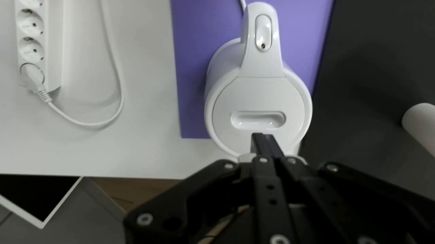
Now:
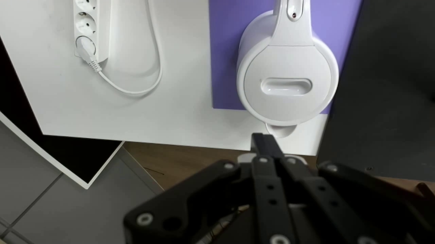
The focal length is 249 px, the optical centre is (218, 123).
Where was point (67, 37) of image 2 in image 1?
[11, 64]
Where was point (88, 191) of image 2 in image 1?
[43, 230]
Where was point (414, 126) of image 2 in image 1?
[384, 150]
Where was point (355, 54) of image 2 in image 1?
[324, 81]
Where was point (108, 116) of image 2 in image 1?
[62, 151]
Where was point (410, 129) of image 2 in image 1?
[380, 154]
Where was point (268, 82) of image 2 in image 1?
[238, 115]
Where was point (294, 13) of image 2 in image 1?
[263, 44]
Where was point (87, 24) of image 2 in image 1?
[35, 50]
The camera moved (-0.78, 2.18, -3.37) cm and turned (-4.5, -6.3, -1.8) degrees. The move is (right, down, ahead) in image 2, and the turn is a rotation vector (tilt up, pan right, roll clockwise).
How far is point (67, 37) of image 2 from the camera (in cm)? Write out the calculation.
Match in image 1: (11, 64)
Lens distortion: small
With the camera's turn undone = (11, 64) rotated by (4.5, 6.3, 1.8) degrees = (52, 43)
Disparity in x = 52 - 67 = -15 px
Pixels from centre = 52 - 218 = -166 px
Depth = (focal length * move right - pixels from centre * move ahead) / disparity = (249 * (-0.78) - (-166) * (-3.37)) / (-15) = (-194.22 - 559.42) / (-15) = -753.64 / (-15) = 50.2 cm
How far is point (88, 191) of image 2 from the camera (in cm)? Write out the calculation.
Match in image 1: (43, 230)
Lens distortion: small
With the camera's turn undone = (43, 230) rotated by (4.5, 6.3, 1.8) degrees = (83, 197)
Disparity in y = 197 - 191 = 6 px, too small to triangulate
Depth ≈ 122.5 cm
